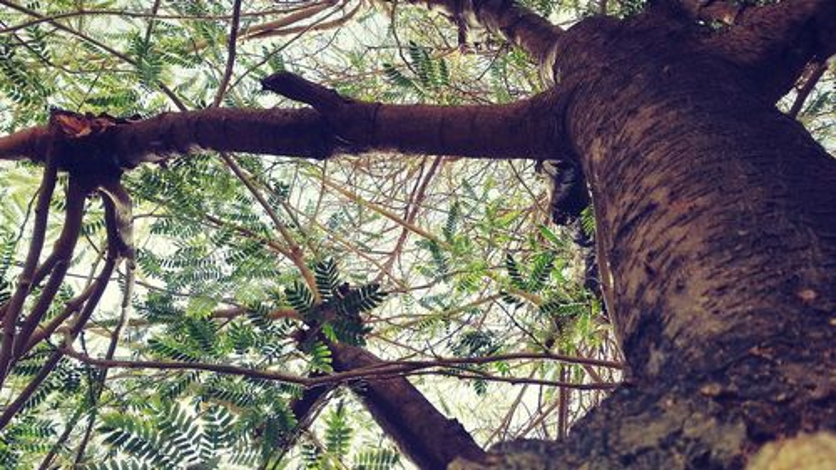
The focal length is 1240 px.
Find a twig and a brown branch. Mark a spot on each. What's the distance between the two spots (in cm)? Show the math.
Twig: pixel (808, 89), depth ≈ 267.2 cm
Brown branch: pixel (61, 263), depth ≈ 240.4 cm
Difference in the image plane ≈ 158.2 cm
Depth difference = 267.2 − 240.4 = 26.8 cm
Straight-line distance = √(difference in the image plane² + depth difference²) = √(158.2² + 26.8²) = 160.5 cm
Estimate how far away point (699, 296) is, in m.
1.73
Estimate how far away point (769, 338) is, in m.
1.60
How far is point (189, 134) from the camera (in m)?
2.56
